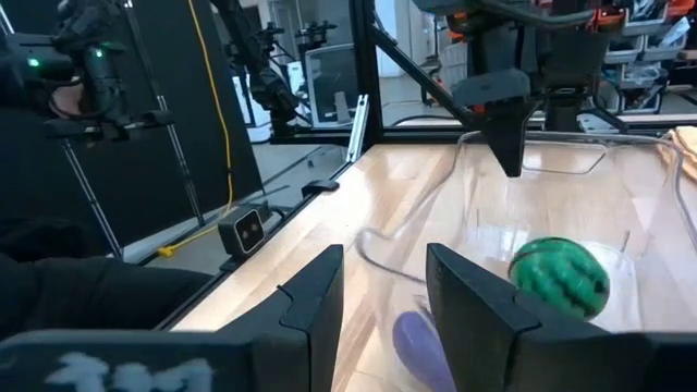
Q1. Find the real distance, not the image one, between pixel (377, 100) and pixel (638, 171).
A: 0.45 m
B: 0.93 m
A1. A: 0.45 m

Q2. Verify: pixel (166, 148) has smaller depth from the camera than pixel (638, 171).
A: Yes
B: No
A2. B: No

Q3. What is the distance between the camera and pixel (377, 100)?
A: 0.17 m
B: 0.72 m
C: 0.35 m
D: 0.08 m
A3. B: 0.72 m

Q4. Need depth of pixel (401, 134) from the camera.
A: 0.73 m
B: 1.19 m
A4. A: 0.73 m

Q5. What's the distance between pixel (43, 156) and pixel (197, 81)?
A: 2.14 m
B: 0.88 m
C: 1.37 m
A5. B: 0.88 m

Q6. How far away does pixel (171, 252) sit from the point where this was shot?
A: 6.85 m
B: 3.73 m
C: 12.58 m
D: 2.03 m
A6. D: 2.03 m

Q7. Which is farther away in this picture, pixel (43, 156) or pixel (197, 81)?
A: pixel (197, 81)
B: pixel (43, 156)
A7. A: pixel (197, 81)

